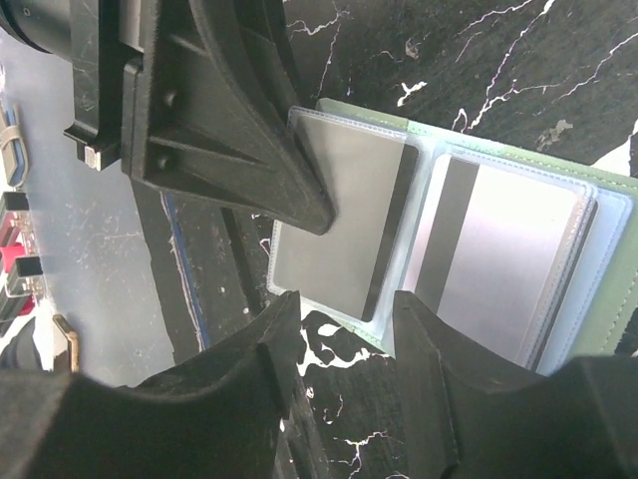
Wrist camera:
Does the camera see the spot at (x=178, y=25) at a greater distance than the spot at (x=316, y=50)? True or false?
False

For the spot at (x=453, y=120) and the spot at (x=238, y=399), whose distance to the camera is larger?
The spot at (x=453, y=120)

What is the distance between the spot at (x=238, y=399) and the spot at (x=316, y=50), measured point to point (mm)?
Around 193 millimetres

How long would a straight line from the spot at (x=178, y=25) to the spot at (x=550, y=171) be (mm)?
Around 132 millimetres

Judge whether the spot at (x=362, y=315) lies more than 500 millimetres away from the camera. True or false?
False

Of the spot at (x=550, y=171) and the spot at (x=266, y=195), which sits deeper in the scene?
The spot at (x=266, y=195)

